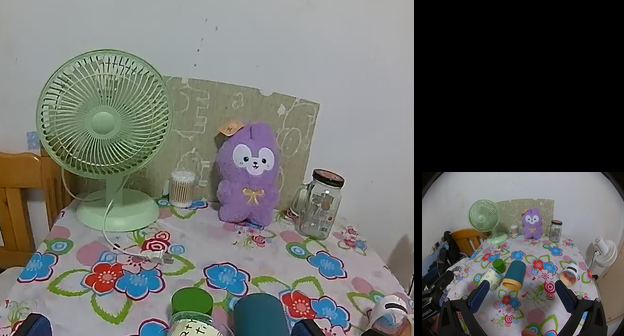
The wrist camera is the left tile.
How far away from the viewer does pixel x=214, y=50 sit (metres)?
Depth: 0.595 metres.
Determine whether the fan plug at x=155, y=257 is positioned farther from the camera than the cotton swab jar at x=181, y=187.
No.
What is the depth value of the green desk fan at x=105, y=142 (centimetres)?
41.6 centimetres or so.
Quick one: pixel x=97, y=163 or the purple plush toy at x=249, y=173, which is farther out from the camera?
the purple plush toy at x=249, y=173
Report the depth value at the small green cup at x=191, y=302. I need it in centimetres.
I'd estimate 30.4 centimetres.
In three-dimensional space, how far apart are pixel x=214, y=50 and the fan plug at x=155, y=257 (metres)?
Approximately 0.445 metres.
